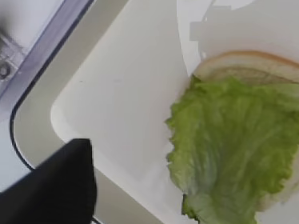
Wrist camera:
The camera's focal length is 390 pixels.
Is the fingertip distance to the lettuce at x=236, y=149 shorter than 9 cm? Yes.
